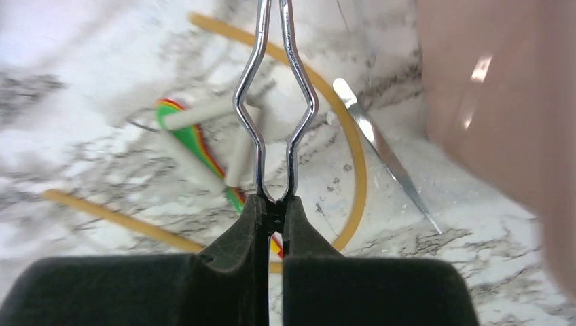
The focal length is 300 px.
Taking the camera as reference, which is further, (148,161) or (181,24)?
(148,161)

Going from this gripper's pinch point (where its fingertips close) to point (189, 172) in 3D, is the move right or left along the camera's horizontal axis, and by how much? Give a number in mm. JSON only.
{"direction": "left", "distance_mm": 68}

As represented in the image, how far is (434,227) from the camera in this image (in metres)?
0.21

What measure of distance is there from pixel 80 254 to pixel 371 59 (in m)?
0.26

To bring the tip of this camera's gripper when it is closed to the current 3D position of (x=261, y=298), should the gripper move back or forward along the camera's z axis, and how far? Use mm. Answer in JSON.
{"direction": "back", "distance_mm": 86}

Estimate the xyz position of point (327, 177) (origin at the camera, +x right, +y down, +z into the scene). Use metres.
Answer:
(0.026, 0.009, 0.208)

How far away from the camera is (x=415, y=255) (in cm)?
21.7

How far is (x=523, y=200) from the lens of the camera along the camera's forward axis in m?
0.20

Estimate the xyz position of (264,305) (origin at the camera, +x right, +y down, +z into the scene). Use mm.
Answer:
(-6, 32, 67)

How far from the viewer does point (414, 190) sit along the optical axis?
0.21 meters

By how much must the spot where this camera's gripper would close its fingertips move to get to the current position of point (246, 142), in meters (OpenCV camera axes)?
(-0.024, -0.034, 0.055)

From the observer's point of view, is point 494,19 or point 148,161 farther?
point 148,161

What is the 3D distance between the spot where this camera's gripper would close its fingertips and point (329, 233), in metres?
0.08

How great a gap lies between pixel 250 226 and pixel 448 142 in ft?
0.53

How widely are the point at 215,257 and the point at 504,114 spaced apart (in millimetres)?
206

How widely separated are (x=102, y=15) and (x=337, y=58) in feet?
0.52

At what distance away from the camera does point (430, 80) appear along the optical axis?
0.19 m

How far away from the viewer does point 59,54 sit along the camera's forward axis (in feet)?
0.66

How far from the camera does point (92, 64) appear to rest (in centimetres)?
20.1

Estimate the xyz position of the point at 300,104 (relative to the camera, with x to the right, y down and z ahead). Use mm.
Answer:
(7, -40, 199)

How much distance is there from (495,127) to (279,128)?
144 millimetres

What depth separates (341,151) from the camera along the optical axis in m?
0.20

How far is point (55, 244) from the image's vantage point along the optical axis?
0.762ft

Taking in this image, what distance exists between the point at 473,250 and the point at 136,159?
0.26 meters

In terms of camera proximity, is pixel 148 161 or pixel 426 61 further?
pixel 148 161
